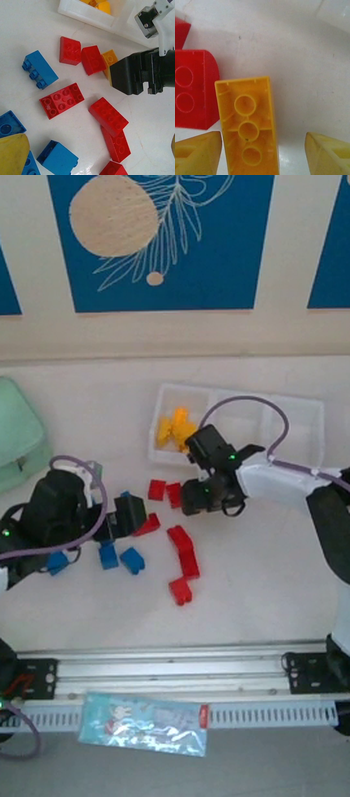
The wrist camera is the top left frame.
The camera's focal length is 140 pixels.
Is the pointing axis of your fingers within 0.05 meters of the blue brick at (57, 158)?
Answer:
No.
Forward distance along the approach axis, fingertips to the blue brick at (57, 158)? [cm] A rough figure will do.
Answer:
About 5 centimeters.
